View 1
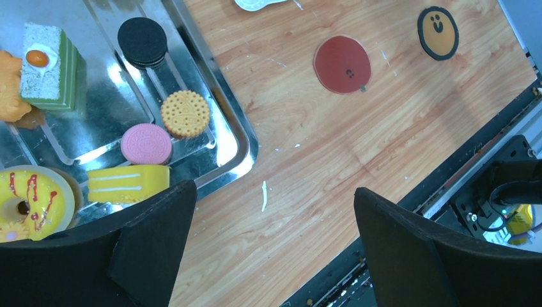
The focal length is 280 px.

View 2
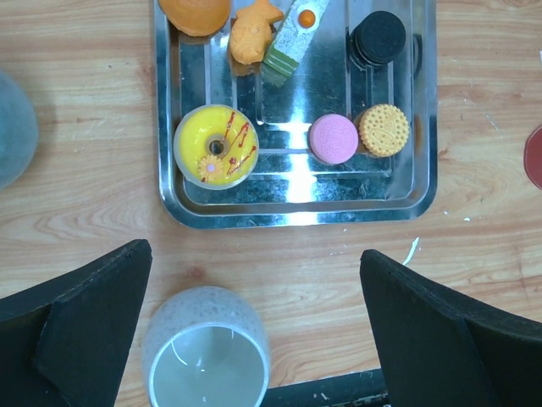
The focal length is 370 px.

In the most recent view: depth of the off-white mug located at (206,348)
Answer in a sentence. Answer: It's about 0.315 meters away.
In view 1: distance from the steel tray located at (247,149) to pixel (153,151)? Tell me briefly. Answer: 0.094 meters
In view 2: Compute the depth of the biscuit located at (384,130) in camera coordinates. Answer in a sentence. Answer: Its depth is about 0.340 meters.
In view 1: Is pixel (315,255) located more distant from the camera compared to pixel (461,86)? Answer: no
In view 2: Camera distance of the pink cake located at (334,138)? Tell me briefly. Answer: 0.333 meters or so.
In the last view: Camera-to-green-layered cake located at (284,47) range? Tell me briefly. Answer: Maybe 0.292 meters.
